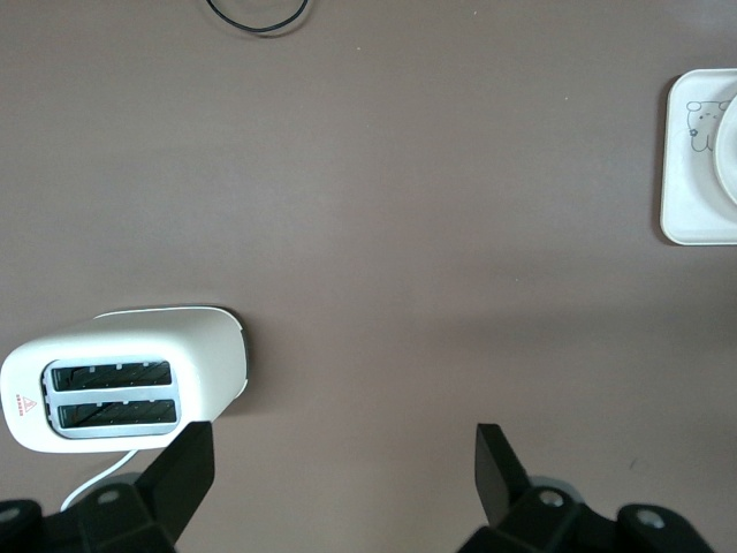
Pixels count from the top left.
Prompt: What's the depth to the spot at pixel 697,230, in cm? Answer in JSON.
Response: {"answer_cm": 58.8}

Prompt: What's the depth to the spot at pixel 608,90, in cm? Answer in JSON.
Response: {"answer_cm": 57.4}

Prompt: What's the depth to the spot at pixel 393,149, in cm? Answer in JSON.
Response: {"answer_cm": 58.6}

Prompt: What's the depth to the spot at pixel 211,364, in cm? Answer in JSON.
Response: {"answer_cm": 49.2}

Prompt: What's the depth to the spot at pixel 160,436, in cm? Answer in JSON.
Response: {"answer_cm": 46.2}

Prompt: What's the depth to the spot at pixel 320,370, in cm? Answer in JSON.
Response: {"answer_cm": 61.8}

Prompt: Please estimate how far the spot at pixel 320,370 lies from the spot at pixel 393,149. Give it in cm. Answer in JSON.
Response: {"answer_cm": 31.4}

